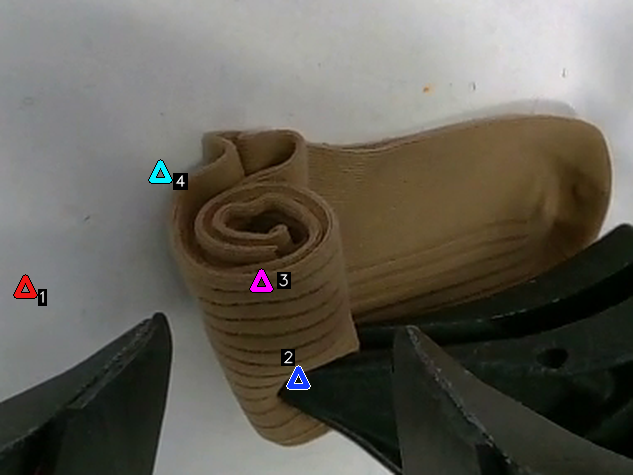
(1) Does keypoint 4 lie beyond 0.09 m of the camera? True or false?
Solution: true
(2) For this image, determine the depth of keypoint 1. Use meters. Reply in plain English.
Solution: Keypoint 1 is at a depth of 0.168 m.
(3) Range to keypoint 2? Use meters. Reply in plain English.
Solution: The estimated depth of keypoint 2 from the camera is 0.194 m.
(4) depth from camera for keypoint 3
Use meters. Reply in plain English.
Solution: The depth of keypoint 3 is 0.169 m.
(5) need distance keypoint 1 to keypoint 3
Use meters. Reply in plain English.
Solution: Measured in 3D, the distance from keypoint 1 to keypoint 3 is 0.062 m.
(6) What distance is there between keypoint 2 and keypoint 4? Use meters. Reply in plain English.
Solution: The real-world distance between keypoint 2 and keypoint 4 is approximately 0.073 m.
